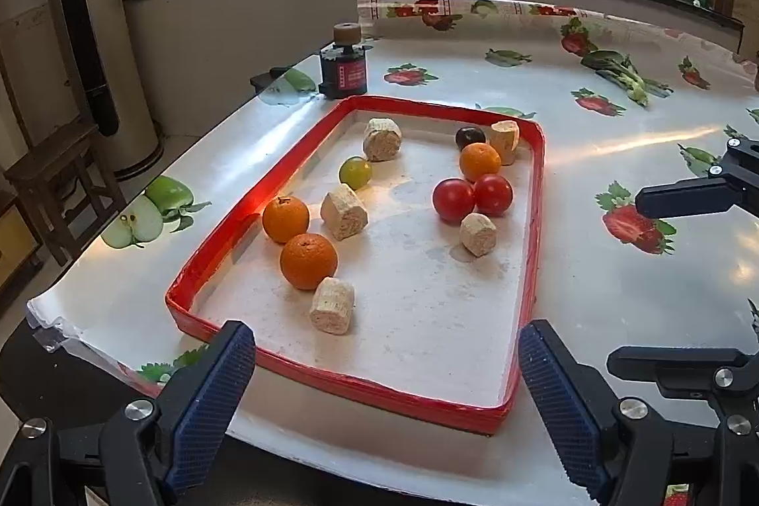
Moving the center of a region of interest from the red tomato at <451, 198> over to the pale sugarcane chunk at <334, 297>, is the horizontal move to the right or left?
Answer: left
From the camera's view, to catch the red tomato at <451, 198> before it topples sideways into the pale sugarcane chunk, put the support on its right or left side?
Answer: left
